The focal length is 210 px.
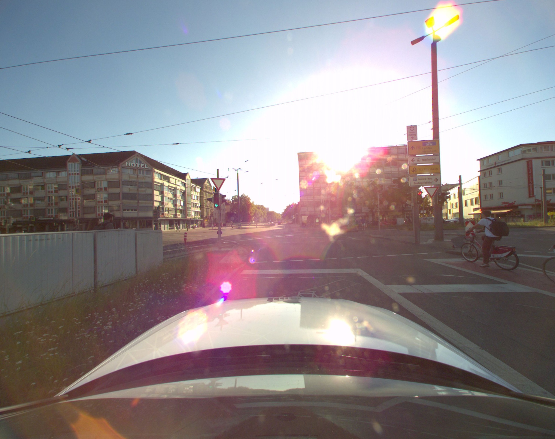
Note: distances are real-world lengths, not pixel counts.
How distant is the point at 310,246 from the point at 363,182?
154 ft

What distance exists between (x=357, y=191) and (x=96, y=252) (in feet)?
181

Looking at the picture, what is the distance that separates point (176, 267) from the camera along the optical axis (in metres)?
5.08

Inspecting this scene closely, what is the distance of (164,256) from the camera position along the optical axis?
5.70 meters

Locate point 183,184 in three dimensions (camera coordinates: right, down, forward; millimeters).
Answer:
(-33027, -11146, 69977)

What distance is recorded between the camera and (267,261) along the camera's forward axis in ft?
26.0

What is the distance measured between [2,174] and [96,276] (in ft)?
275

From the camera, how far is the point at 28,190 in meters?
51.8

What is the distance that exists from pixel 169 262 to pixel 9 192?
87.6m

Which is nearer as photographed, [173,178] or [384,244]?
[384,244]

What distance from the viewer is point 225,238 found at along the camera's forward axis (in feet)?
66.3

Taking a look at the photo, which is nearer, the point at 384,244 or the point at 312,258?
the point at 312,258

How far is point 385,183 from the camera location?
5286 cm

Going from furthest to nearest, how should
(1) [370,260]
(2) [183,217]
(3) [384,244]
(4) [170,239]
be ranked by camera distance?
(2) [183,217]
(3) [384,244]
(1) [370,260]
(4) [170,239]

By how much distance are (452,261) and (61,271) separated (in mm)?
10327

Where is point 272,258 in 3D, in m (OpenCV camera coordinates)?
(-0.38, 1.62, 8.54)

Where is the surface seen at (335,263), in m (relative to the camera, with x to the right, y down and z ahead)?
(1.90, 1.57, 7.27)

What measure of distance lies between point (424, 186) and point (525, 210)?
2022 inches

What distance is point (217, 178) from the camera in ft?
38.4

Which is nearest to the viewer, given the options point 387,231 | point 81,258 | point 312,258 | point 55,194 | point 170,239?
point 81,258

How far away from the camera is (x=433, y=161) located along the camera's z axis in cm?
1253

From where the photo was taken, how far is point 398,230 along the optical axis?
76.6ft

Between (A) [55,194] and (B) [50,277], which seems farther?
(A) [55,194]
